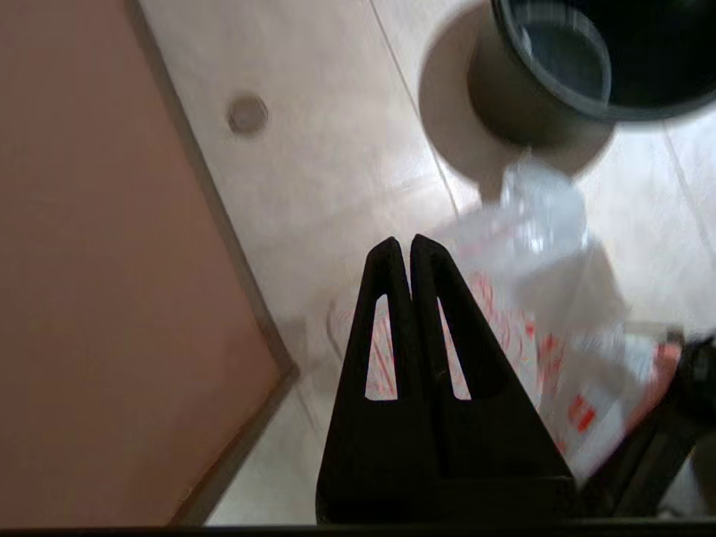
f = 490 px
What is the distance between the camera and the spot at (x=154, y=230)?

approximately 43.7 centimetres

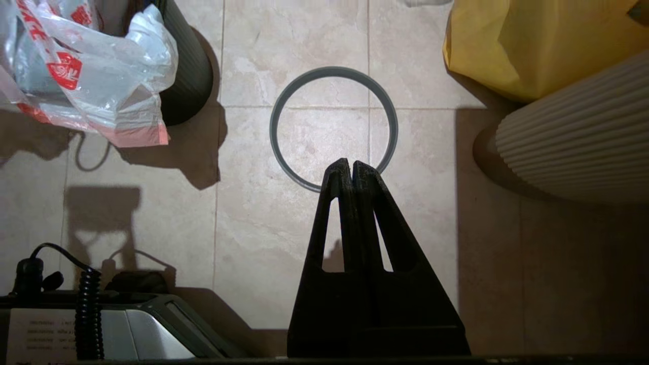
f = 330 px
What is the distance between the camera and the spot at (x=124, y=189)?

approximately 64.3 centimetres

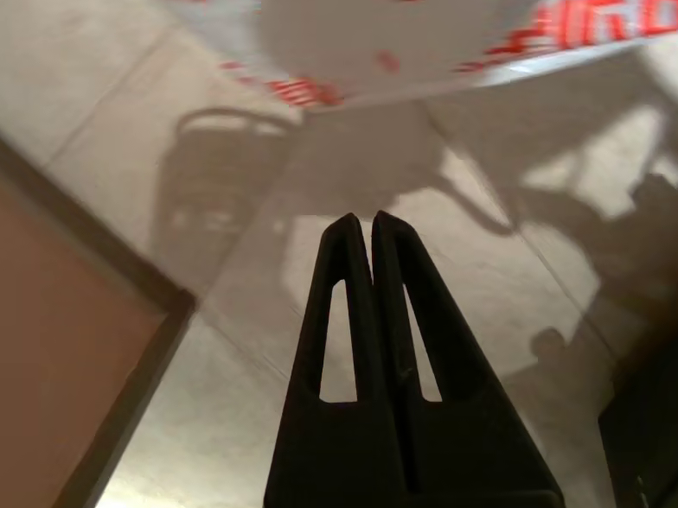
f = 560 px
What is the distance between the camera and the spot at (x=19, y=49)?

approximately 41.3 centimetres

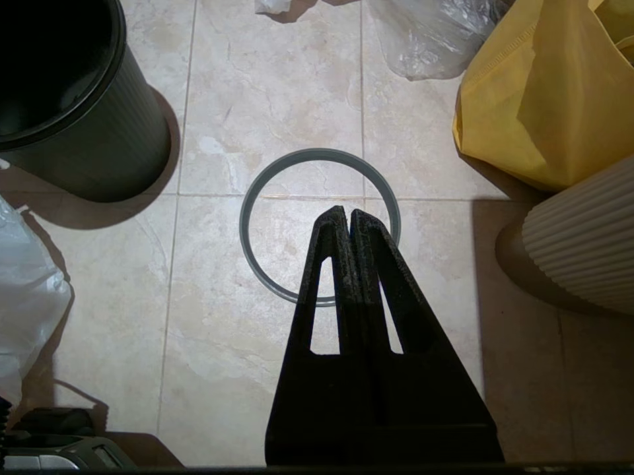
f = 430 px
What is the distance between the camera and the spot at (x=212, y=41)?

approximately 73.7 centimetres

